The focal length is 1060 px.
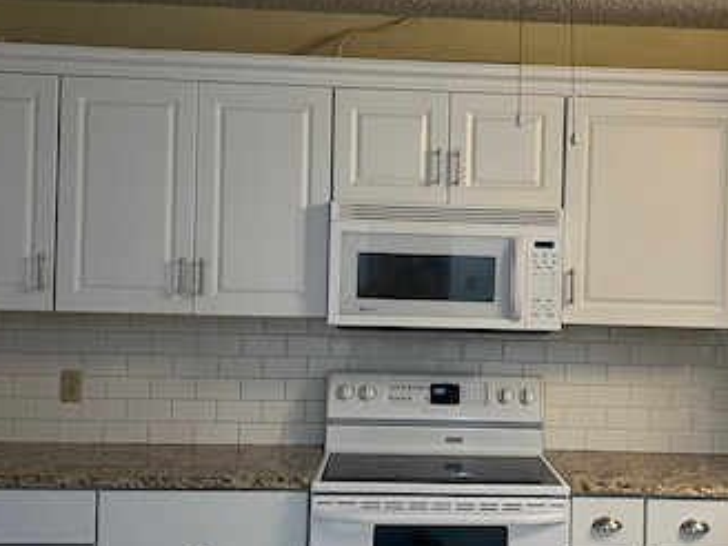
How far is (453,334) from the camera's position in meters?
3.51

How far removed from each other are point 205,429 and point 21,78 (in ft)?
4.09

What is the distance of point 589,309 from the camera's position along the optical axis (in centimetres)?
328

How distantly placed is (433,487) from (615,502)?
0.53 m

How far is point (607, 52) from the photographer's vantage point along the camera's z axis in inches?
140

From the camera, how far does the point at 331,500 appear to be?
9.67 feet

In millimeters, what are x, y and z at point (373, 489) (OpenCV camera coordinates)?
(30, 600, 2937)

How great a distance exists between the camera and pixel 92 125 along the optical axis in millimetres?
3303

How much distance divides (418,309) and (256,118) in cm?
77

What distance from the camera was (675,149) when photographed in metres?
3.26

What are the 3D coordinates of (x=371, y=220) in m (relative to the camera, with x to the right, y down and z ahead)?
(0.03, -0.16, 3.24)

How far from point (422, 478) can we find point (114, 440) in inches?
44.9

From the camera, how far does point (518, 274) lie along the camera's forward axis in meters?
3.20

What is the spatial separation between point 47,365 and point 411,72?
153 centimetres

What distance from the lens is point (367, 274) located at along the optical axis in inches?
128

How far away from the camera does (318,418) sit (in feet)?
11.7

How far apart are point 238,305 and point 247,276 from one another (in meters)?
0.09

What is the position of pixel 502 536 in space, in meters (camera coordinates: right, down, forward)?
(0.39, 0.73, 2.92)
